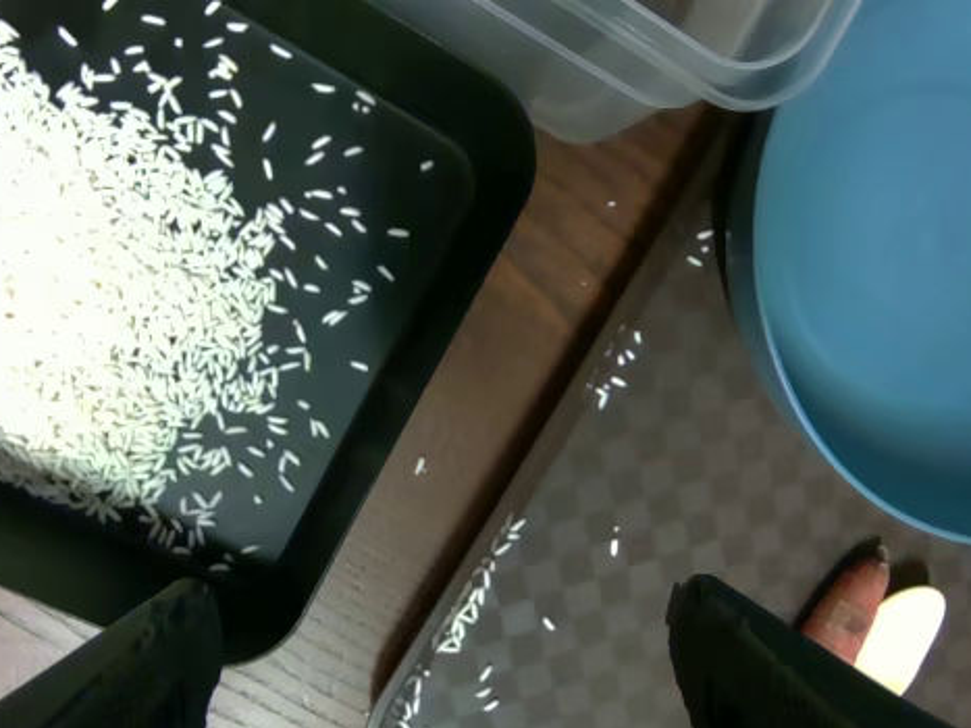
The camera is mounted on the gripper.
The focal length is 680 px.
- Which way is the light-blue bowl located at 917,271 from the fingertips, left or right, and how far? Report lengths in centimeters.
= right 18.2
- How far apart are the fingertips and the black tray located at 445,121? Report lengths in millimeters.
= 168
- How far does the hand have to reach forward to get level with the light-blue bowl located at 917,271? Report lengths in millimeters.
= 175
